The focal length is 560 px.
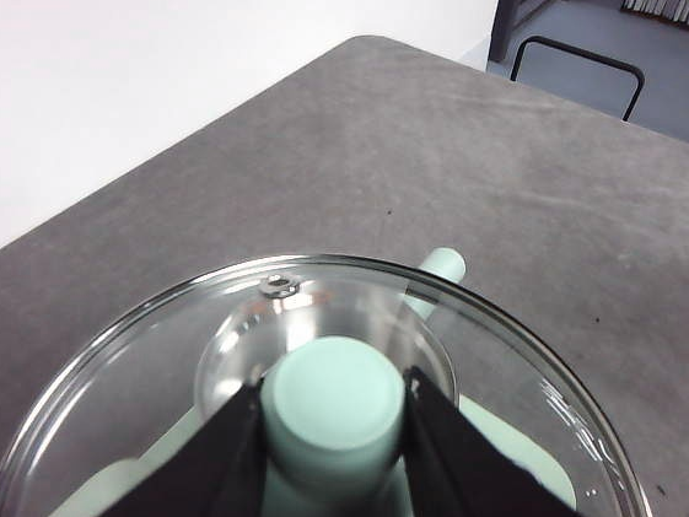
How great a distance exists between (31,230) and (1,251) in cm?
3.6

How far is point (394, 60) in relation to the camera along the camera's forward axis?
89.3 cm

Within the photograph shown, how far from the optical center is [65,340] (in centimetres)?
50.1

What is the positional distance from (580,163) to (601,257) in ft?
0.55

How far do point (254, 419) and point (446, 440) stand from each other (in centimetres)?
3.3

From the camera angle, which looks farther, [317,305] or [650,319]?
[650,319]

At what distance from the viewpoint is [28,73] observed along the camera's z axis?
518 millimetres

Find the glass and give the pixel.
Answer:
(118,367)

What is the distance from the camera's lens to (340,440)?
0.10m

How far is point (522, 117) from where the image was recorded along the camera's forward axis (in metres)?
0.79

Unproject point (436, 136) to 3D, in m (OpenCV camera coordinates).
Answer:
(0.124, -0.164, 0.753)

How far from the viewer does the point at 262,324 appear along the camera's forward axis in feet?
0.58

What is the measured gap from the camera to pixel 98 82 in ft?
1.92

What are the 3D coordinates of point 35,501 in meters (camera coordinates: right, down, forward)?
(-0.077, 0.060, 0.137)

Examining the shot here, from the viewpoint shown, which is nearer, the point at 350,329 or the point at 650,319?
the point at 350,329

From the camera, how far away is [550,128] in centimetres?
77.8

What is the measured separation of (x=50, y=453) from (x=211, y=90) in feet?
2.14

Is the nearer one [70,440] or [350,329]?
[70,440]
